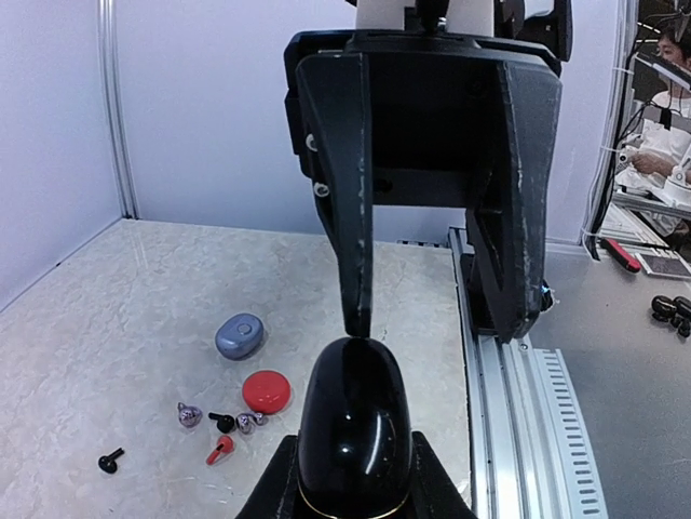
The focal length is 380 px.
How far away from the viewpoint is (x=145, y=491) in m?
0.259

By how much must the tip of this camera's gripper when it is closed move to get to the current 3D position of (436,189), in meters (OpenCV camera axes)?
(0.034, -0.078, 0.052)

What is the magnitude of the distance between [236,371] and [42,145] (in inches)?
22.64

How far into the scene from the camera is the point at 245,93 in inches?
26.01

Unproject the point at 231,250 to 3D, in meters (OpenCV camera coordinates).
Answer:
(-0.199, -0.017, 0.640)

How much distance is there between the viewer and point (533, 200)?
3.41 inches

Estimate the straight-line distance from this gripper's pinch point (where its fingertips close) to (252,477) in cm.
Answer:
25.1

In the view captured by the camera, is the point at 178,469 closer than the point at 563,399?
Yes

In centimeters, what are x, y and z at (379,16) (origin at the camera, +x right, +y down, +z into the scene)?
(1.2, -8.8, 11.9)

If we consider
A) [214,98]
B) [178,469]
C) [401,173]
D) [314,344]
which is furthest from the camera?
[214,98]

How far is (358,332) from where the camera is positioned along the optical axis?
0.088m

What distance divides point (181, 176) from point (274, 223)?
0.236 m

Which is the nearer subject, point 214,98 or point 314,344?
point 314,344

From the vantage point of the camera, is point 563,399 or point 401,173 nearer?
point 401,173

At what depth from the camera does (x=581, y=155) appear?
60.7 cm

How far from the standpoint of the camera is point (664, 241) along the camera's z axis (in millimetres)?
729

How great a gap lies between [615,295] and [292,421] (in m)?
0.540

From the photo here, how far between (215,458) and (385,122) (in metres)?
0.311

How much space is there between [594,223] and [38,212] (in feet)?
3.525

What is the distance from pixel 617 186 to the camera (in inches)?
39.04

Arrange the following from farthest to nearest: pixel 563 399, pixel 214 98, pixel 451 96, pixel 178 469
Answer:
pixel 214 98
pixel 563 399
pixel 178 469
pixel 451 96

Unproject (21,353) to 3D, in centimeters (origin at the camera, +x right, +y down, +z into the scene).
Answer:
(-44.8, 12.7, 37.9)

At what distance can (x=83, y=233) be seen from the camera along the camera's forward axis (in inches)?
26.91

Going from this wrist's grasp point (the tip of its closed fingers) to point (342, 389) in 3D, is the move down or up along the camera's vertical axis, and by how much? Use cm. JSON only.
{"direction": "up", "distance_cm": 2.6}

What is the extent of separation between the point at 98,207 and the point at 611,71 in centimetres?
107.6

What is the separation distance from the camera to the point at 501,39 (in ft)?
0.381

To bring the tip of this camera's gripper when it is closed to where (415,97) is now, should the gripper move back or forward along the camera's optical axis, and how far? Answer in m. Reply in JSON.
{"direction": "forward", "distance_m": 0.023}
